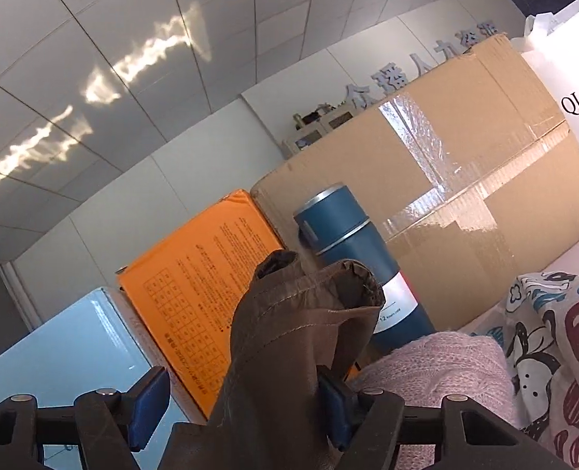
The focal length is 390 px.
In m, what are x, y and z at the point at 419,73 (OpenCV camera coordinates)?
(1.587, -1.952, 4.183)

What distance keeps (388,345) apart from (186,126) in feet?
13.470

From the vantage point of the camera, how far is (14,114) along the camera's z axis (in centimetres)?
201.1

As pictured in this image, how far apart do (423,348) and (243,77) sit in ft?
13.068

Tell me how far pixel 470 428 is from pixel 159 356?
0.407 m

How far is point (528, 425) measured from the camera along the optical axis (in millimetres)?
182

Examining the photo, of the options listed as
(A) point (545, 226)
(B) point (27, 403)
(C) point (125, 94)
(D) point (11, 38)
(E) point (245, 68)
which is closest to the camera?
(B) point (27, 403)

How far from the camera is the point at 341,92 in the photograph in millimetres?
4115

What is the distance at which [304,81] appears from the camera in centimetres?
411.0

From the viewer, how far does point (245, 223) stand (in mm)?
429

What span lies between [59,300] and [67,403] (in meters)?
4.225

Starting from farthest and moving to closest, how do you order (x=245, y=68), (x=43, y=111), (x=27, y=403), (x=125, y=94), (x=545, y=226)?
1. (x=245, y=68)
2. (x=125, y=94)
3. (x=43, y=111)
4. (x=545, y=226)
5. (x=27, y=403)

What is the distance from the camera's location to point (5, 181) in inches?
99.57

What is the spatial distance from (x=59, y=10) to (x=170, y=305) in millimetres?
2042

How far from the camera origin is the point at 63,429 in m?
0.070

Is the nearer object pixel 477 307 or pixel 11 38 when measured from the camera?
pixel 477 307

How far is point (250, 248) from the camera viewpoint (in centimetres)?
42.9

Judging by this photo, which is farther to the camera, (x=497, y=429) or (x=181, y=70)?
(x=181, y=70)

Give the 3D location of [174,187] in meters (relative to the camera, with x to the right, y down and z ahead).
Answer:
(-1.217, -0.523, 4.003)

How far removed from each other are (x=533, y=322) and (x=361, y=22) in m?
4.575

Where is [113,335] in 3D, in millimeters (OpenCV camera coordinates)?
(-190, 107, 380)

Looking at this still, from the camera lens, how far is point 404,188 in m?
0.420

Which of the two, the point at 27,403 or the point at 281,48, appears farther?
the point at 281,48
